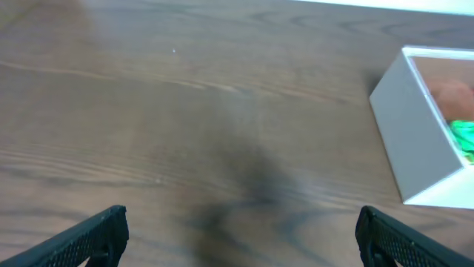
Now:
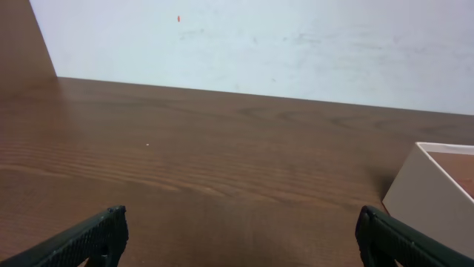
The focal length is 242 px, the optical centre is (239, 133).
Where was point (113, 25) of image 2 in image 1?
out of view
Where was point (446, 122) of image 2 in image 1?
[459, 24]
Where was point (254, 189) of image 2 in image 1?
[265, 87]
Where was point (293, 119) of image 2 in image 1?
[304, 23]
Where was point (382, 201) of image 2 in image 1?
[369, 98]
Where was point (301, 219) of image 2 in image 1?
[300, 110]
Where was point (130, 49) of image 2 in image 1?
out of view
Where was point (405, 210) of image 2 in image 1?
[382, 103]
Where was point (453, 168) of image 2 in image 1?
[430, 70]
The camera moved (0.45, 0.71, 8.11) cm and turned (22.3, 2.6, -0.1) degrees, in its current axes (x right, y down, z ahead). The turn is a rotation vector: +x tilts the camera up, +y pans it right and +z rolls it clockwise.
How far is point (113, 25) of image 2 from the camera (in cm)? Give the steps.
Match in image 1: out of view, so can't triangulate
Estimated depth ≈ 55.3 cm
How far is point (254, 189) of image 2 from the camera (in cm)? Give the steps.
Match in image 1: (265, 87)
Lens distortion: small
With the camera's turn undone = (265, 87) rotated by (-22.3, -2.6, 0.1) degrees = (254, 182)
Disparity in y = 182 - 189 = -7 px, too small to triangulate
Estimated depth ≈ 34.0 cm
